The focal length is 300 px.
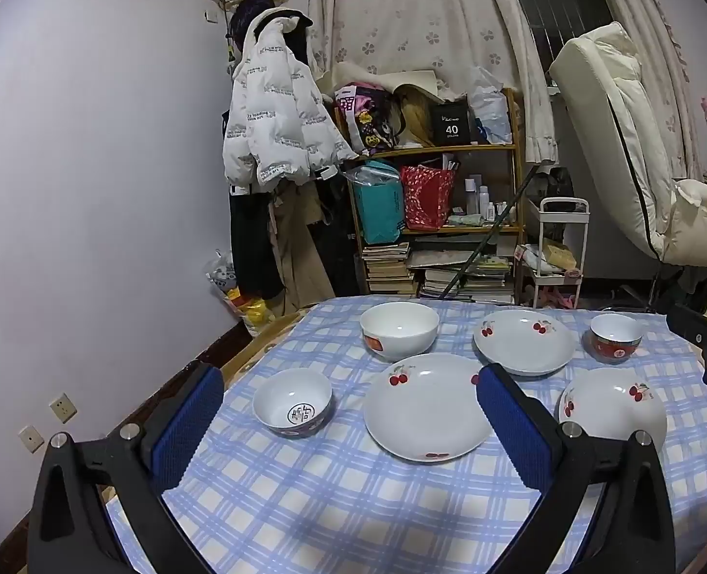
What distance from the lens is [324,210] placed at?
1.28m

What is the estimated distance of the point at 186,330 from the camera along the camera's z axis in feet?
3.71

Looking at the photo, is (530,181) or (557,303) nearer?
(530,181)

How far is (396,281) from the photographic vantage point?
127.0cm

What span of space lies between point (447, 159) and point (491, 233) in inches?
12.63

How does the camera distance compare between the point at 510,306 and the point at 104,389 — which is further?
the point at 104,389

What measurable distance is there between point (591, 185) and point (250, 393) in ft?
5.10

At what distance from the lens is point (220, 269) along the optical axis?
3.842 ft

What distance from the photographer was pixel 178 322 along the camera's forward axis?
3.597 ft

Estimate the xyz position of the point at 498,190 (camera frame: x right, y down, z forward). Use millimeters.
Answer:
(642, -420, 1162)

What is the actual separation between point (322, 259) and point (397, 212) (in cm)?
37.8

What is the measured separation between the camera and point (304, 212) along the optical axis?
1196mm

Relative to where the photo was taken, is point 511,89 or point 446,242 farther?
point 446,242

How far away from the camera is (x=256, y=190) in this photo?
101.5 centimetres

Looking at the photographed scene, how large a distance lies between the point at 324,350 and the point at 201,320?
0.91 meters

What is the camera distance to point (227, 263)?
1.21 m

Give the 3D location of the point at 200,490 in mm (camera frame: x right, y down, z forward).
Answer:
(-199, 269, 287)
